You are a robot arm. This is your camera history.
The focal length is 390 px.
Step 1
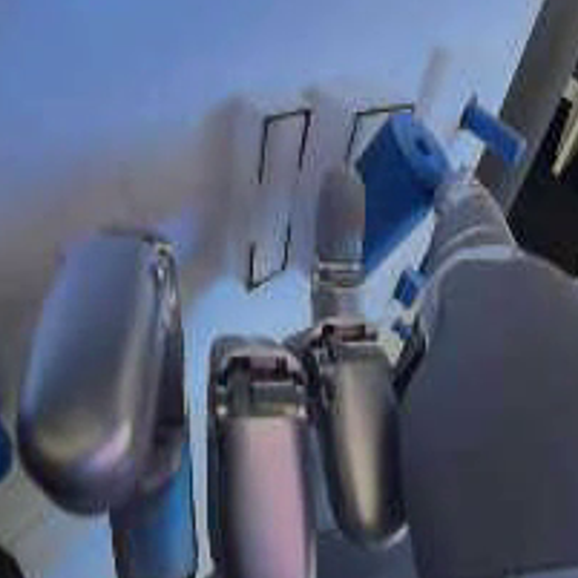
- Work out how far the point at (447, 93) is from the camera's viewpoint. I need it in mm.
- 195 millimeters
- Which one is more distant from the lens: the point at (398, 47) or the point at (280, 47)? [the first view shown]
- the point at (398, 47)
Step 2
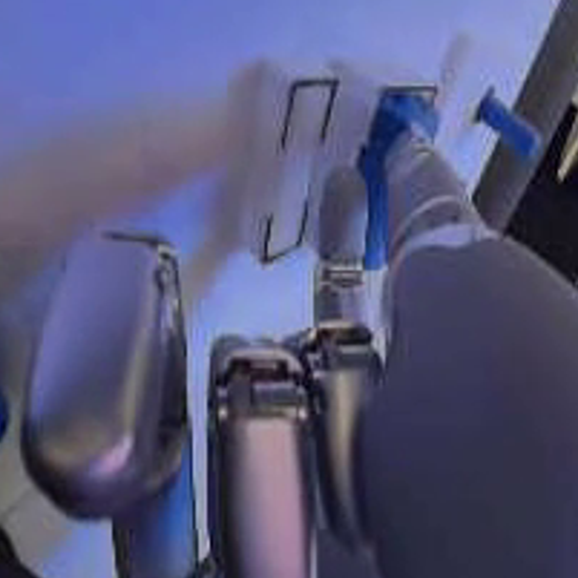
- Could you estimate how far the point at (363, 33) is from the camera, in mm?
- 124 millimeters
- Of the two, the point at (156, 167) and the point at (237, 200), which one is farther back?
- the point at (237, 200)
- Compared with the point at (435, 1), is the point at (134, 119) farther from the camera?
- no
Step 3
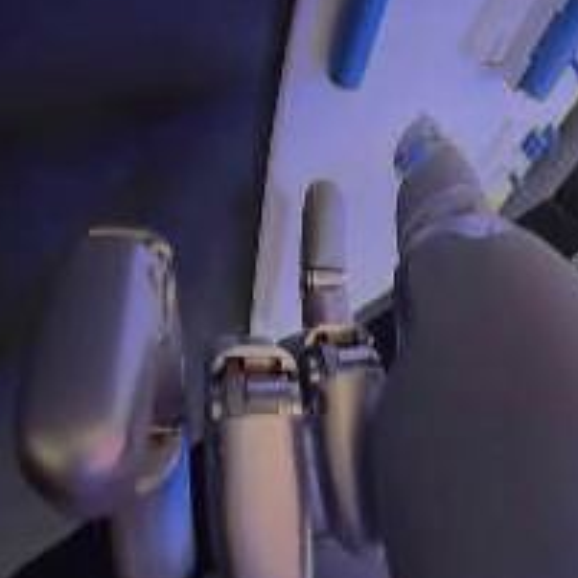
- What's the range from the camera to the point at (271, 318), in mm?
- 285 millimeters
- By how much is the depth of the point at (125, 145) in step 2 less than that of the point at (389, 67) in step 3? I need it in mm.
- 67 millimeters
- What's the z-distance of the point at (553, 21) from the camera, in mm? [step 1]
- 277 millimeters
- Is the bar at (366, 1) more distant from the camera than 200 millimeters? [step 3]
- no
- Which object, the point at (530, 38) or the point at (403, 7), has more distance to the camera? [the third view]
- the point at (530, 38)
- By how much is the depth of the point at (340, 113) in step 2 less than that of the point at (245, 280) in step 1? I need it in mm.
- 24 millimeters
